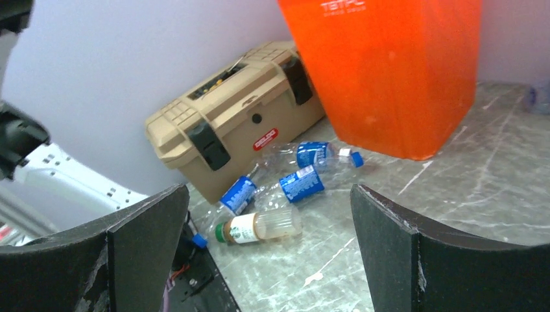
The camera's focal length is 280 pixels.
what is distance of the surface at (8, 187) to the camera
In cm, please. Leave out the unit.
63.0
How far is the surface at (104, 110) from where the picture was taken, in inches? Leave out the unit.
27.1
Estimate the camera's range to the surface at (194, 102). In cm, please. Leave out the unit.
65.3
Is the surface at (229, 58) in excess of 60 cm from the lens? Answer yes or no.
Yes.
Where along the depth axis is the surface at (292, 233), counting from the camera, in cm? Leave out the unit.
50.7
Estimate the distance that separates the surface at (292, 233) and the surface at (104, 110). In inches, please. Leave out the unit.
21.7
